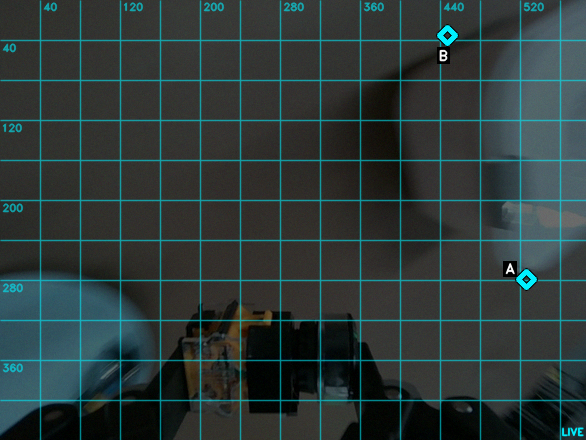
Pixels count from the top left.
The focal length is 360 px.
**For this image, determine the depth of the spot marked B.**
Roughly 417 mm from the viewpoint.

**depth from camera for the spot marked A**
Approximately 682 mm.

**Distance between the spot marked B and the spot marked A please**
I get 501 mm.

